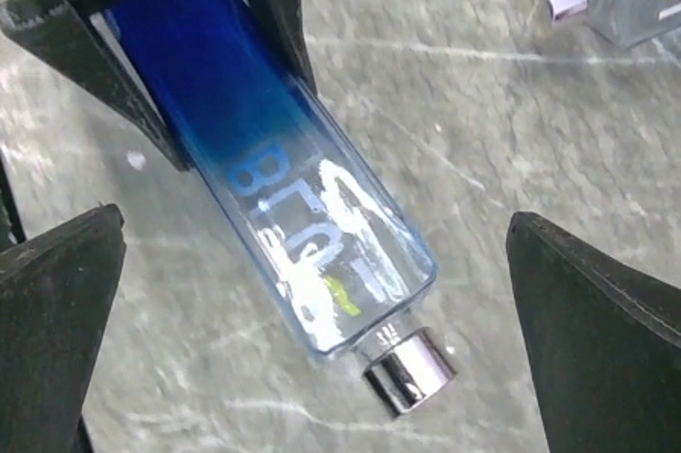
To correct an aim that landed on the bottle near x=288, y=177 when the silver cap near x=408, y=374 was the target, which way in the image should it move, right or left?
right
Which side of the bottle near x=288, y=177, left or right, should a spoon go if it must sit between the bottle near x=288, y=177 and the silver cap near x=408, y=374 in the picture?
right
